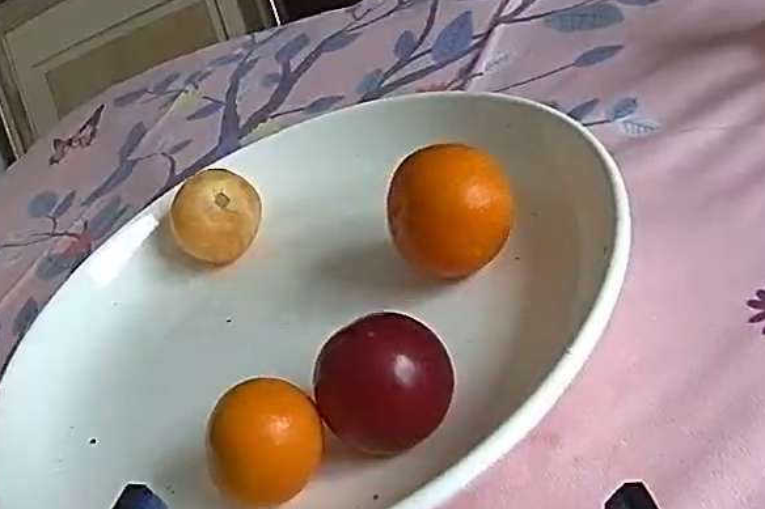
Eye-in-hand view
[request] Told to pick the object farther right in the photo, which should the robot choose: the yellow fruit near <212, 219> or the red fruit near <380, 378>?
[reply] the red fruit
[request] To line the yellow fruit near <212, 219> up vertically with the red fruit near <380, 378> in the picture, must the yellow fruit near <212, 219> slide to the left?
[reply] no
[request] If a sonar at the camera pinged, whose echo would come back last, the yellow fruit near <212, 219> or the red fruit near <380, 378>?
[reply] the yellow fruit
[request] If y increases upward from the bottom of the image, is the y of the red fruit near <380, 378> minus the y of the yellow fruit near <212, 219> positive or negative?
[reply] negative
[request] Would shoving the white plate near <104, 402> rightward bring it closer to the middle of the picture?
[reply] yes
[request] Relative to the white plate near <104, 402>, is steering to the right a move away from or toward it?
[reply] away from
